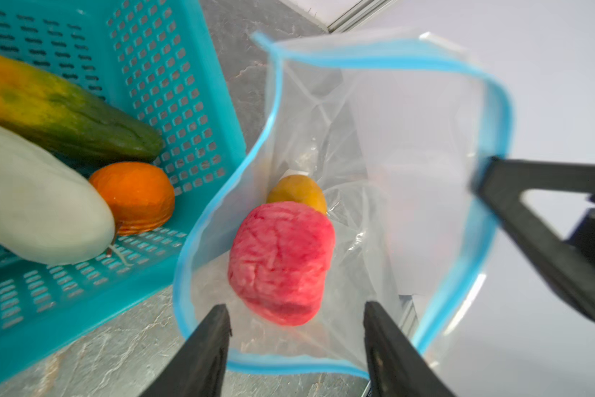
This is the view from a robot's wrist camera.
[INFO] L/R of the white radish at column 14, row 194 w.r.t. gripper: left
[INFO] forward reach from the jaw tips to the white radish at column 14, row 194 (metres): 0.05
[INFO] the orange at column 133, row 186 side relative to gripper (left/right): left
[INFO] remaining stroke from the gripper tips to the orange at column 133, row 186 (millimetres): 94
